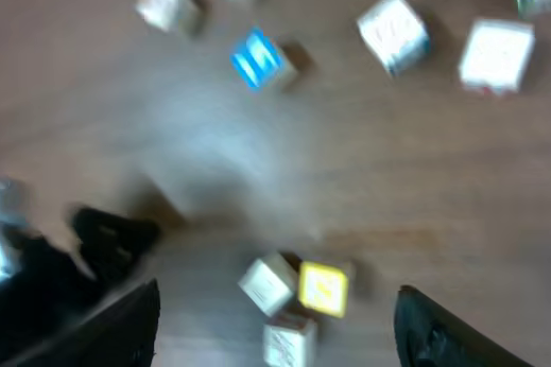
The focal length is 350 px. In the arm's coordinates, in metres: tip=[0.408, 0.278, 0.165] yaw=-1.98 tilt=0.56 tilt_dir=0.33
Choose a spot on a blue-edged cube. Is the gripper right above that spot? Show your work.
Blue-edged cube: at (262, 65)
Spot straight below the gripper: (369, 218)
Gap right in the image ≈ -0.071 m
Gap up in the image ≈ 0.110 m
Image right, in the arm's axes = (cos(yaw), sin(yaw)) = (cos(-1.98), sin(-1.98)) = (-0.398, -0.917)
Image up, in the arm's axes = (-sin(yaw), cos(yaw)) = (0.917, -0.398)
Move = gap right × image right + gap up × image up = -0.071 × (-0.398, -0.917) + 0.110 × (0.917, -0.398) = (0.129, 0.021) m
Goal = tip + move = (0.408, 0.278) + (0.129, 0.021) = (0.537, 0.299) m
Length of the move = √(0.129² + 0.021²) = 0.131 m
Lined up (within 0.02 m)? 0.131 ≥ 0.02, so no
